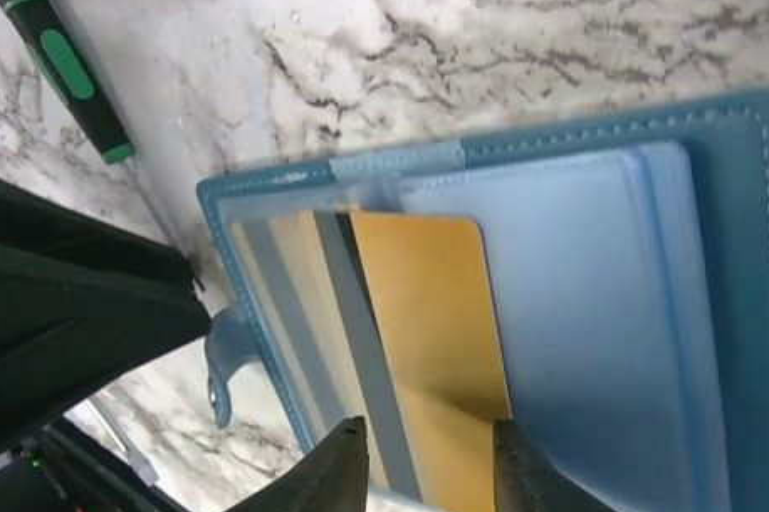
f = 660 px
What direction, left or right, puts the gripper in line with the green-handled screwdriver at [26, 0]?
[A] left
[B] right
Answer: [A]
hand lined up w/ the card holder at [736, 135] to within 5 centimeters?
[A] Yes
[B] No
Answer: [B]
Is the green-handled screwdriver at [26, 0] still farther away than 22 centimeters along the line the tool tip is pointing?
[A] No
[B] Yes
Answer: [A]
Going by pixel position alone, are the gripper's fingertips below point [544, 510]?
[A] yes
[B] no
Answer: [B]
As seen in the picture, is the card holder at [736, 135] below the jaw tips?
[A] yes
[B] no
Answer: [B]
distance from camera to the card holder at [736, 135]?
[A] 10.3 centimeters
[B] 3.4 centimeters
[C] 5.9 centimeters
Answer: [A]
